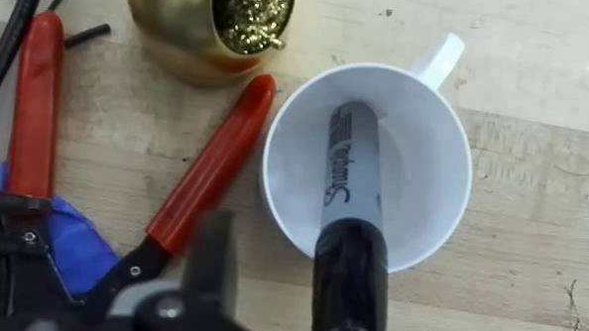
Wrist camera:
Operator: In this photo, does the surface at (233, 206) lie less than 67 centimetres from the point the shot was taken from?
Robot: yes
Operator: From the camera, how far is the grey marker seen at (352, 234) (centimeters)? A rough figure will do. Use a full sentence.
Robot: The depth of the grey marker seen at (352, 234) is 22 centimetres.
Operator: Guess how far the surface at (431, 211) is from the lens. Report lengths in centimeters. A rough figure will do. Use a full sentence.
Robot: From the viewpoint of this photo, the surface at (431, 211) is 26 centimetres away.
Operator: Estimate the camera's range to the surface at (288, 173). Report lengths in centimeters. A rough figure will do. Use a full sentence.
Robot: The camera sees the surface at (288, 173) at a depth of 26 centimetres.
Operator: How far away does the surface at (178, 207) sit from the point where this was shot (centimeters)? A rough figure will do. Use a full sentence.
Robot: The distance from the camera to the surface at (178, 207) is 31 centimetres.
